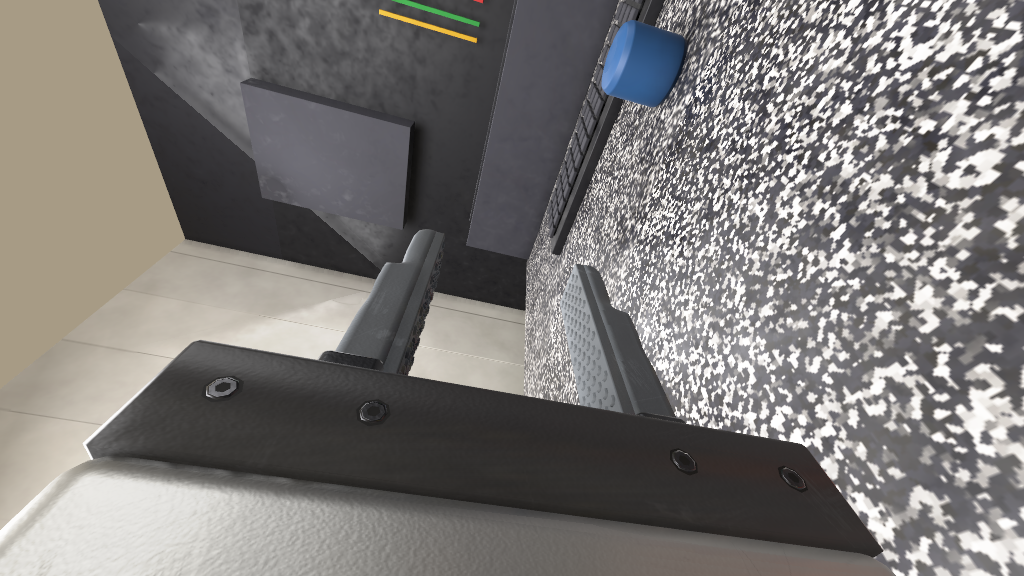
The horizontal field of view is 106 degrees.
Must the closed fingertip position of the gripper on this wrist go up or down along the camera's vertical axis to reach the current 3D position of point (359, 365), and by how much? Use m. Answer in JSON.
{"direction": "down", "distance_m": 0.022}

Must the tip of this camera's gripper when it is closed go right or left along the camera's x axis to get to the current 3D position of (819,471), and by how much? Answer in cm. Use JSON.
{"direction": "right", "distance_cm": 5.8}

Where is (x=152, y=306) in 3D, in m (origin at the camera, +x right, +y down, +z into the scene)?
(-1.603, 0.083, 1.721)

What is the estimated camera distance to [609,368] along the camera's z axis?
0.331ft

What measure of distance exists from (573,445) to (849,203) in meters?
0.255

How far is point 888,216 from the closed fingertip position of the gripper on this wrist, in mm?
204

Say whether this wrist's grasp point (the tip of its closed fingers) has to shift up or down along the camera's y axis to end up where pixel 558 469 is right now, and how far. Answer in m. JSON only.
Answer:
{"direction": "down", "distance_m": 0.034}

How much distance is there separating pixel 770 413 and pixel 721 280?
0.113m

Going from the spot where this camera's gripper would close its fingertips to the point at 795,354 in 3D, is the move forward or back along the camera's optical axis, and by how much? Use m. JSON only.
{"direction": "forward", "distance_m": 0.082}

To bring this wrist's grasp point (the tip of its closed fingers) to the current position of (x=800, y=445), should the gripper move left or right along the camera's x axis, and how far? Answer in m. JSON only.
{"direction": "right", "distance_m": 0.058}

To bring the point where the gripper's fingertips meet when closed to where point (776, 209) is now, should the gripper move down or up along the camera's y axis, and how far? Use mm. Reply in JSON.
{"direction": "up", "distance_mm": 49}

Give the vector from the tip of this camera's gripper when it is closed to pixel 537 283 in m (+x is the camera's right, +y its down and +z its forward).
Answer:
(0.074, -0.006, 0.937)

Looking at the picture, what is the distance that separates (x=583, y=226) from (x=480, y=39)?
3.482 feet

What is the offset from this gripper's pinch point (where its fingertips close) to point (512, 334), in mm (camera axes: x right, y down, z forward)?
(5, 264, 1980)

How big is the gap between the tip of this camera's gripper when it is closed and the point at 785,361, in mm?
201

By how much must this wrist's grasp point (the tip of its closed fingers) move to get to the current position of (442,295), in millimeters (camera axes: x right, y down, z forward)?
(-398, 50, 2071)

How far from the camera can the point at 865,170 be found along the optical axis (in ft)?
0.710

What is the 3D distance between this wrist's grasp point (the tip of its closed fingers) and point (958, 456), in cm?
19.5

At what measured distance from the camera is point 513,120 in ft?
3.402

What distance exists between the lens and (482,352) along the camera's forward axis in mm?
1988
